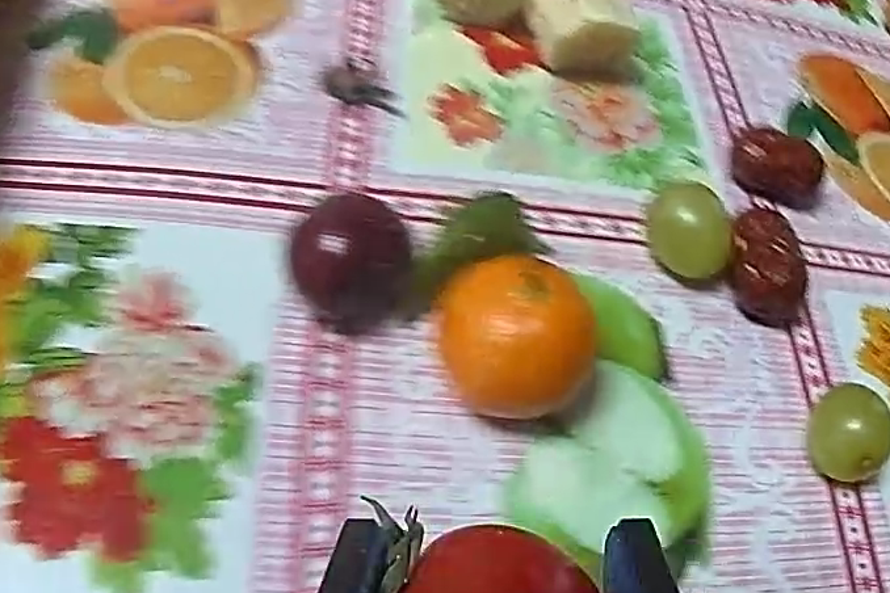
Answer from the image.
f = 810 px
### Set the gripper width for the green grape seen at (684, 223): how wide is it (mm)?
It's about 22 millimetres across.

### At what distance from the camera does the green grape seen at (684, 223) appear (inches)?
The depth is 7.9 inches.

